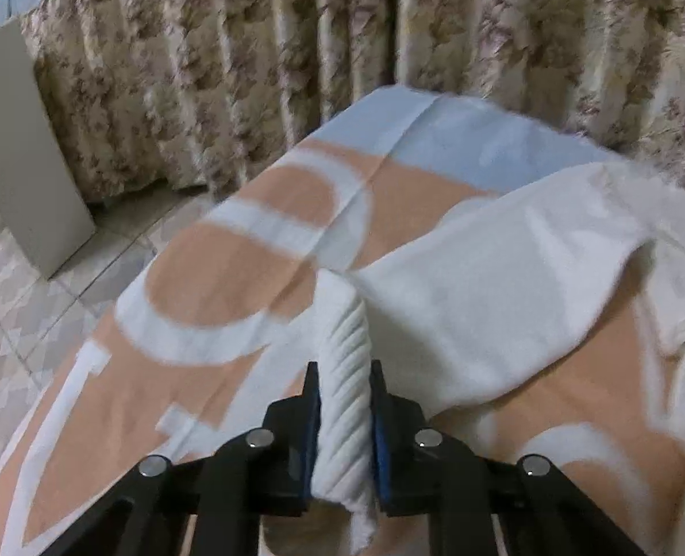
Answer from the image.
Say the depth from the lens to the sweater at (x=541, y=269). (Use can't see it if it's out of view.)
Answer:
Approx. 8.4 in
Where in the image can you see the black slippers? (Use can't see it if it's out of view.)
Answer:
can't see it
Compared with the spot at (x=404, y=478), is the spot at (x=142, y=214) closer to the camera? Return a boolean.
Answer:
False
